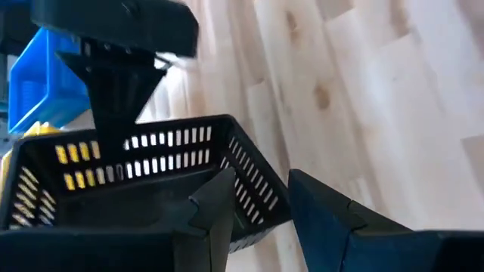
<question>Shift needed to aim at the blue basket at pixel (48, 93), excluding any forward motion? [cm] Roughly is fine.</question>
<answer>That's 25 centimetres to the left and 1 centimetre up.</answer>
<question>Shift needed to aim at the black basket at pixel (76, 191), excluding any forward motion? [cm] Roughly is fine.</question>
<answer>That's 19 centimetres to the left and 9 centimetres down.</answer>
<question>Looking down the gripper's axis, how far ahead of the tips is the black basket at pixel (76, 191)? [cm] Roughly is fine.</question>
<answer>Close to 13 centimetres.</answer>
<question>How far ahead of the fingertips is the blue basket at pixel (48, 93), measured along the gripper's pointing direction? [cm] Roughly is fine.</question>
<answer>About 20 centimetres.</answer>
